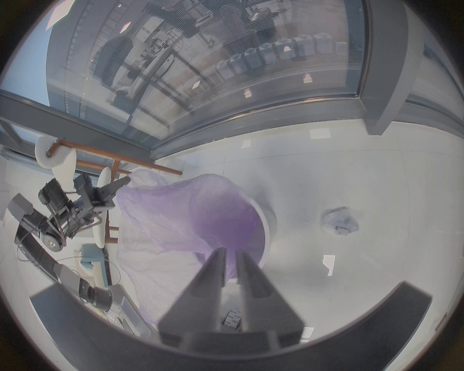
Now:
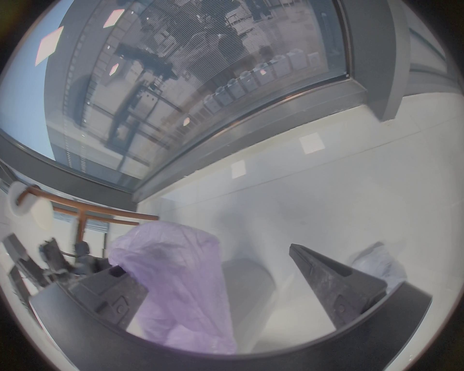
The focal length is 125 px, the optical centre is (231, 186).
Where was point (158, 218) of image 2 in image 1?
[181, 173]
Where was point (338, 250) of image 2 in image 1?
[318, 204]
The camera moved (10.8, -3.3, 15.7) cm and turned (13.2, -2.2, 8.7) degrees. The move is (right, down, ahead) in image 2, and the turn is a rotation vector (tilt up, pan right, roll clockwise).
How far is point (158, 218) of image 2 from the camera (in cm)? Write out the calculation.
In image 1: (181, 173)
Lens distortion: too large to triangulate
Estimated depth ≈ 59.5 cm
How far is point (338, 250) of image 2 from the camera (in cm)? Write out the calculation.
In image 1: (318, 204)
Lens distortion: too large to triangulate
Estimated depth ≈ 19.2 cm
